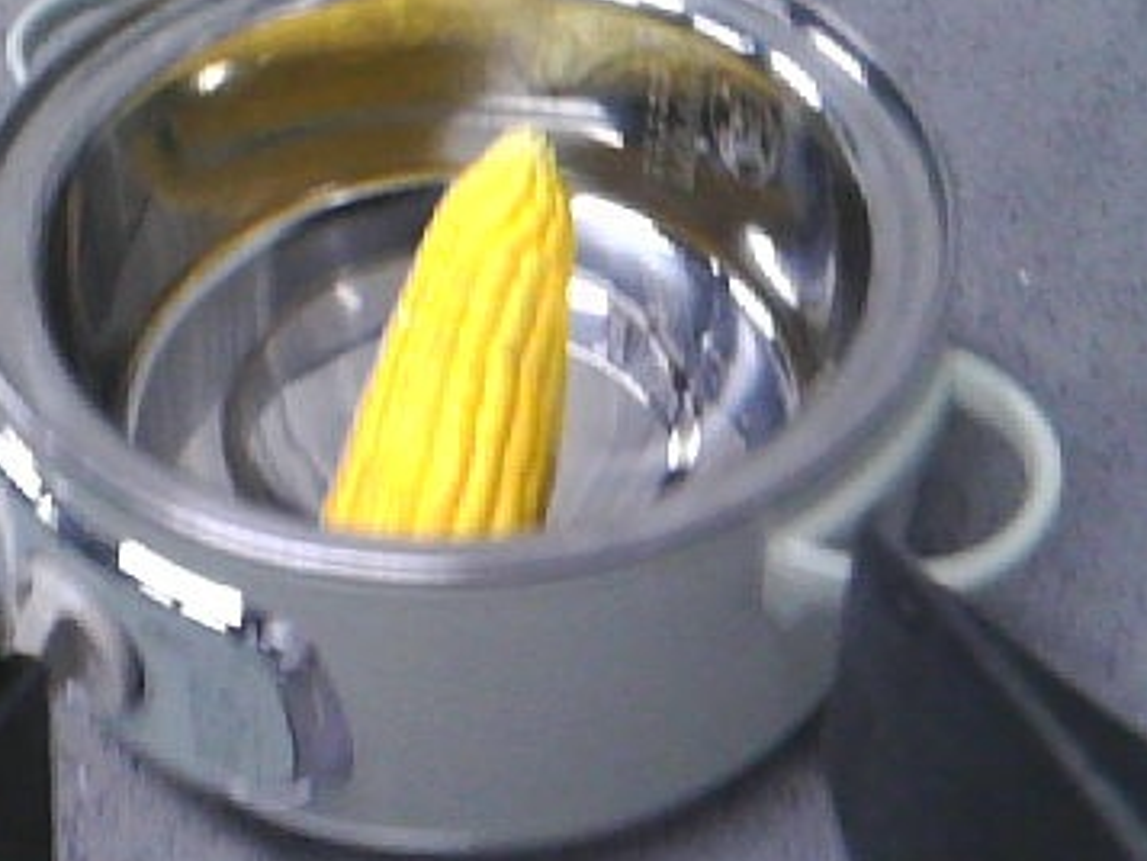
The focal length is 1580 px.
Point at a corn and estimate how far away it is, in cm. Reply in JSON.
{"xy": [461, 412], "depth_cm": 38.2}
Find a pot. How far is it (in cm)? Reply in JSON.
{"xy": [226, 149], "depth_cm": 46.3}
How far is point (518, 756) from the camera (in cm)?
34.2
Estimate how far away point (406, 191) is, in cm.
49.6
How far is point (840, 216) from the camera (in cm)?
39.2
